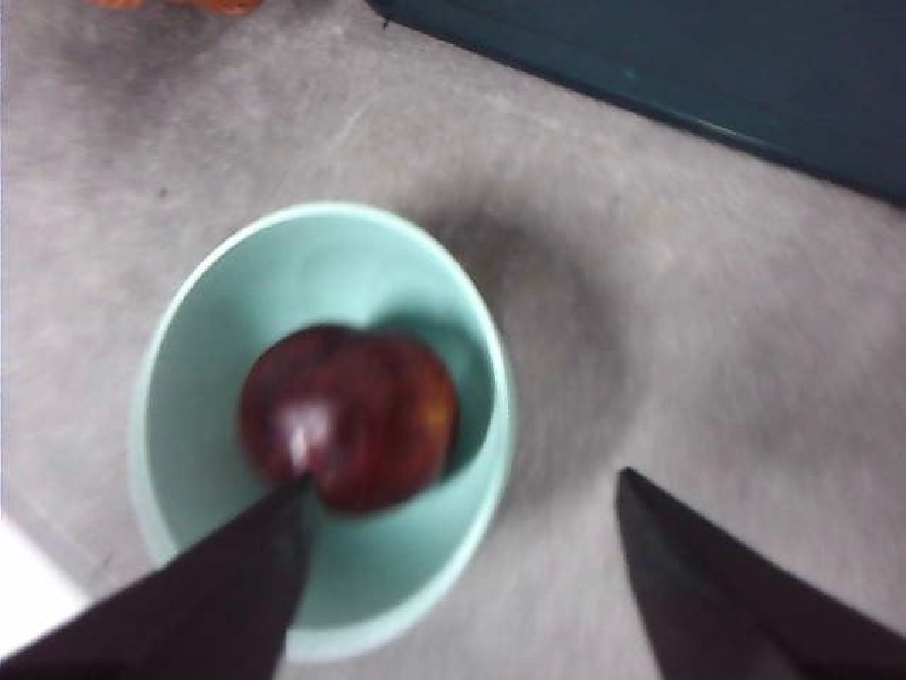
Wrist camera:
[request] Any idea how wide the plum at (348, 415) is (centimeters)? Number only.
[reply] 6.6
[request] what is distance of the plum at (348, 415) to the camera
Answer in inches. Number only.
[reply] 6.8
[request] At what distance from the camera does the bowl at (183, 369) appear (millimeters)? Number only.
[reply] 201
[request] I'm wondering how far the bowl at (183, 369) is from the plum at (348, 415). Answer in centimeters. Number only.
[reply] 6.5
